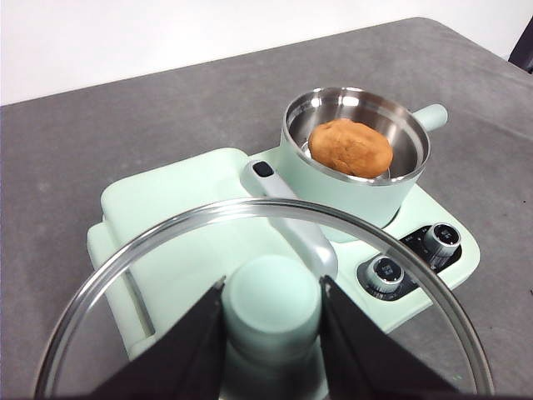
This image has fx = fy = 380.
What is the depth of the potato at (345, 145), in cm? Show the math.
Real size ≈ 8.9 cm
Endpoints: (310, 134), (391, 161)
Size in the image = √((391 − 310)² + (161 − 134)²) = 85 px
Depth = focal length × real size / size in the image = 380 × 8.9 / 85 = 39.8 cm
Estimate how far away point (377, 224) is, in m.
0.41
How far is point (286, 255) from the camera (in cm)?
34.1
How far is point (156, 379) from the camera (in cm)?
7.2
